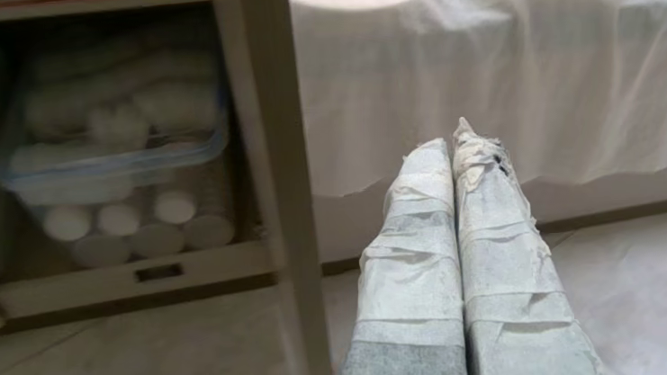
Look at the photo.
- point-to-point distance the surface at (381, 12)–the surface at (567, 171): 16.2 inches
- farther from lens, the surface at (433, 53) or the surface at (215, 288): the surface at (215, 288)
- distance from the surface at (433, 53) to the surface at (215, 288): 22.3 inches
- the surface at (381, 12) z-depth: 27.4 inches
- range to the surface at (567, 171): 34.8 inches
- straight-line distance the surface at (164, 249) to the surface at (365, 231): 12.7 inches
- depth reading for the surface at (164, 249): 38.0 inches
